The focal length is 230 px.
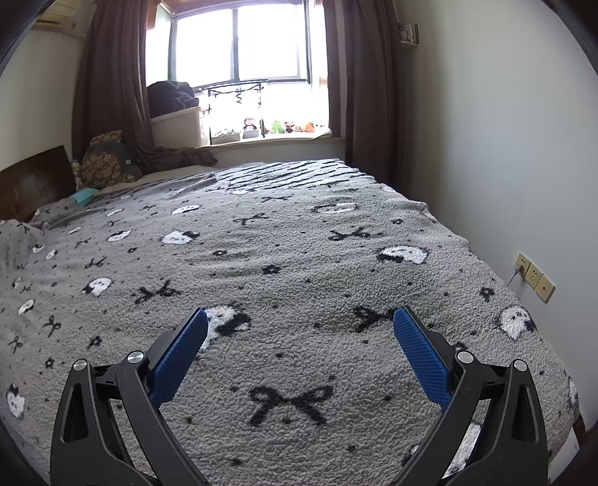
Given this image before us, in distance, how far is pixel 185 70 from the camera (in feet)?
5.272

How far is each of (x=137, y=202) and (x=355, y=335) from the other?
974mm

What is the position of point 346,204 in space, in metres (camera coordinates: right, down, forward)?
(0.123, -0.106, 0.578)

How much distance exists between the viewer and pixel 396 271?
1.135 feet

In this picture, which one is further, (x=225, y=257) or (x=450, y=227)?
(x=450, y=227)

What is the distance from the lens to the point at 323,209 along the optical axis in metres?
0.568

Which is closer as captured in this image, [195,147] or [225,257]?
[225,257]

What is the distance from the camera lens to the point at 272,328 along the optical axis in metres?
0.273

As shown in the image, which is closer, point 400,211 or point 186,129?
point 400,211

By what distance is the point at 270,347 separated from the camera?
247 millimetres

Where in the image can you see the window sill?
[269, 140]

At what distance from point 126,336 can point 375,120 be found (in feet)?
5.330

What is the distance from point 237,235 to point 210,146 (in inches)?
49.44

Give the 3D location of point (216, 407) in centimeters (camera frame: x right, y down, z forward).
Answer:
(-8.1, 16.1, 17.8)

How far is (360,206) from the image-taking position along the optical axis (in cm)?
57.1

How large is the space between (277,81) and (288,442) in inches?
96.77

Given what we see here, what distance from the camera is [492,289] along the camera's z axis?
278 millimetres

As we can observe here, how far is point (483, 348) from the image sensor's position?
196 mm
